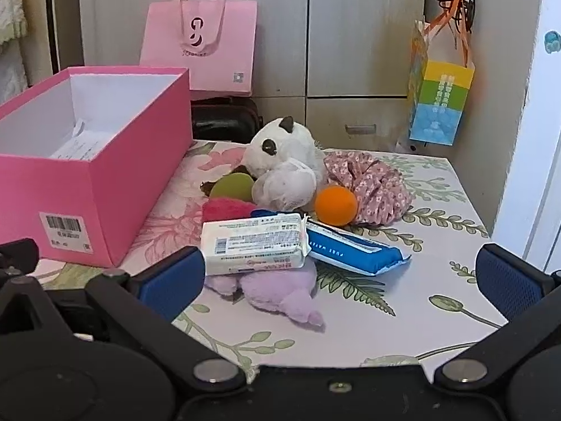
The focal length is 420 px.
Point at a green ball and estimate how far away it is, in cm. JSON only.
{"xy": [236, 186], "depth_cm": 42.3}
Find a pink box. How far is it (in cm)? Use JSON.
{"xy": [70, 165], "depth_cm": 27.9}
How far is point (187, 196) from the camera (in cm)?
45.4
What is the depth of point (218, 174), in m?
0.500
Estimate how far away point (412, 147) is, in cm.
129.9
